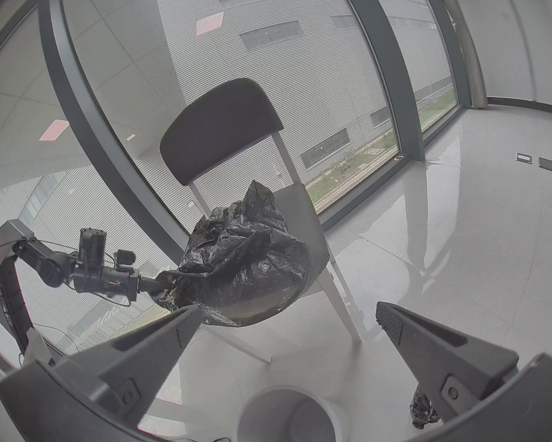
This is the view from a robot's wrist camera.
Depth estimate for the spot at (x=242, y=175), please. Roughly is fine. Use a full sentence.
The spot at (x=242, y=175) lies at roughly 75 cm from the camera.
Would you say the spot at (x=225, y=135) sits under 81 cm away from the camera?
yep
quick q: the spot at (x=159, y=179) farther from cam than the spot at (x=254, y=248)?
yep
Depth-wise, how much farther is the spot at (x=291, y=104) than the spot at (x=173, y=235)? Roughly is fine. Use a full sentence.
Along the optical axis, the spot at (x=291, y=104) lies beyond the spot at (x=173, y=235) by 11 cm.
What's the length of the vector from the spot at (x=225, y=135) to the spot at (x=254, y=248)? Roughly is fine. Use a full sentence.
The spot at (x=254, y=248) lies at a distance from the spot at (x=225, y=135) of about 36 cm.
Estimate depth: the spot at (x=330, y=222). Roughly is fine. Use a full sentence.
The range from the camera to the spot at (x=330, y=222) is 97 cm.
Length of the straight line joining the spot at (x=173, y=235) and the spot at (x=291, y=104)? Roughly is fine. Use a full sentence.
The actual distance between the spot at (x=173, y=235) and the spot at (x=291, y=104) is close to 75 cm.
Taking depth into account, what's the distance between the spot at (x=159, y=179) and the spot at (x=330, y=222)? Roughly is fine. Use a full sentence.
Measured in 3D, the distance from the spot at (x=159, y=179) to the spot at (x=330, y=222) is 84 cm.
